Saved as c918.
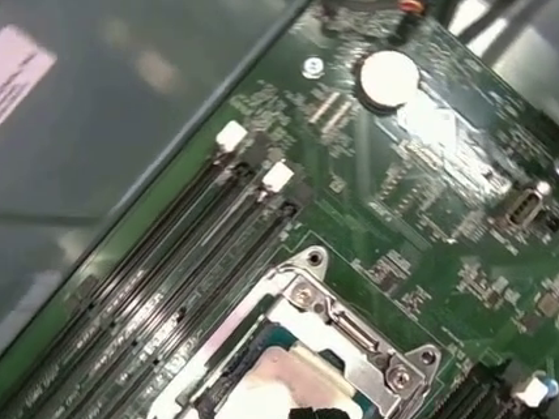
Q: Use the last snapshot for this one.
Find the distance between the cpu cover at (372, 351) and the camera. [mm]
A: Somewhere near 185 mm.
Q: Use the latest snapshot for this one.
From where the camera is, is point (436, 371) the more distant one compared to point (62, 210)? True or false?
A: True.
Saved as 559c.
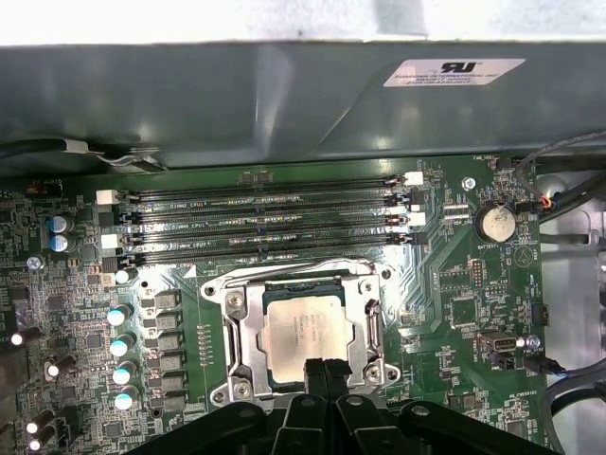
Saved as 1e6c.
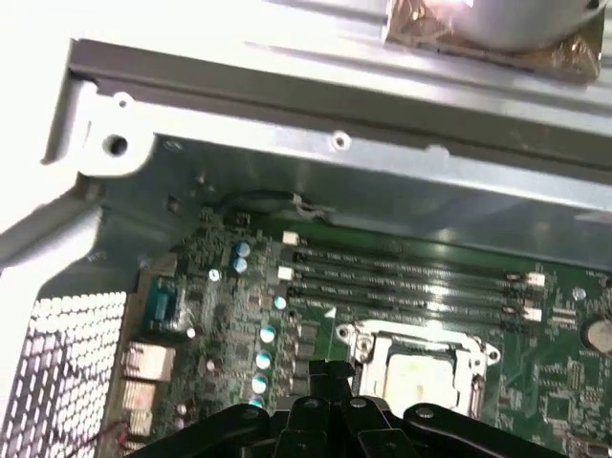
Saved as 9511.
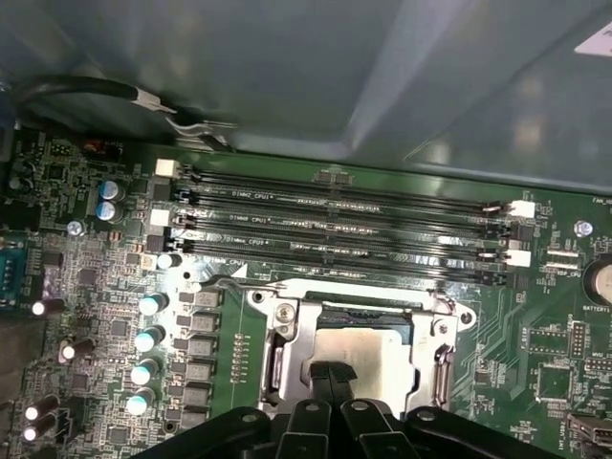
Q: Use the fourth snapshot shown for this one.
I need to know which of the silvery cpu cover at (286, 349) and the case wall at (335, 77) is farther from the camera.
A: The silvery cpu cover, by depth.
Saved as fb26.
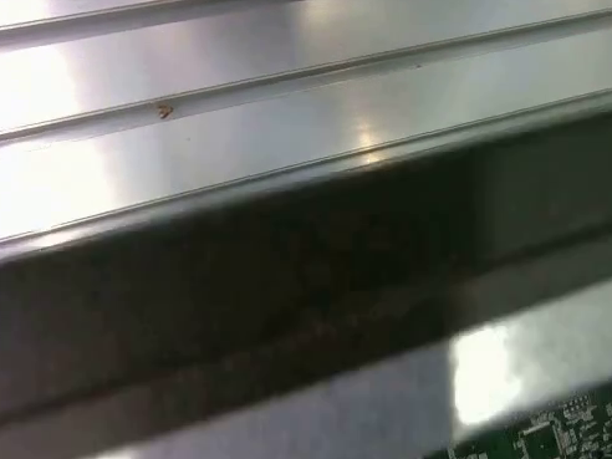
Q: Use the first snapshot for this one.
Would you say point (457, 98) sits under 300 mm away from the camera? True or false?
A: True.
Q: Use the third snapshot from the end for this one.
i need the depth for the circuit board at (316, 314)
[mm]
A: Approximately 229 mm.
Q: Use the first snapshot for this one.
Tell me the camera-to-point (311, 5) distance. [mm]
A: The depth is 192 mm.
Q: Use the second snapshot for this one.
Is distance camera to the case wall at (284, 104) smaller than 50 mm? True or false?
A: False.
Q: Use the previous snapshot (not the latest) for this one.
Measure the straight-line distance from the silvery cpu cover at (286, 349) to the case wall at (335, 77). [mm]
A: Close to 110 mm.
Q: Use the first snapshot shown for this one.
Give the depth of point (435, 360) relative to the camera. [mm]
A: Approximately 188 mm.
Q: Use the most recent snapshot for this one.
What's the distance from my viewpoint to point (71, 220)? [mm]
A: It's roughly 190 mm from the lens.
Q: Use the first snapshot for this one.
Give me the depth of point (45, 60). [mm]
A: It's 87 mm away.
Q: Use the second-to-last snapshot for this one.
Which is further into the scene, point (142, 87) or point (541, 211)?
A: The farther one is point (541, 211).
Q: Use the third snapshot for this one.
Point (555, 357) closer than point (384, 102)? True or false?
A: False.
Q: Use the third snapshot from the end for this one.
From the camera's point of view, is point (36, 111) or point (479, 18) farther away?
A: Point (479, 18), I'd say.
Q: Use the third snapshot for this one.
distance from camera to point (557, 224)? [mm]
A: Its depth is about 152 mm.
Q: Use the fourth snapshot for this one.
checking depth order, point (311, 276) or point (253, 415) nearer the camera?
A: The closer one is point (253, 415).
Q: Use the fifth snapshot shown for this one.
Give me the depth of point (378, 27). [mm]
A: 221 mm.
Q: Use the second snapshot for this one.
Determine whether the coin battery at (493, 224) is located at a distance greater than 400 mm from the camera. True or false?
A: False.
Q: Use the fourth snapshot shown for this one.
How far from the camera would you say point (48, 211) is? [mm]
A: I'd say 164 mm.
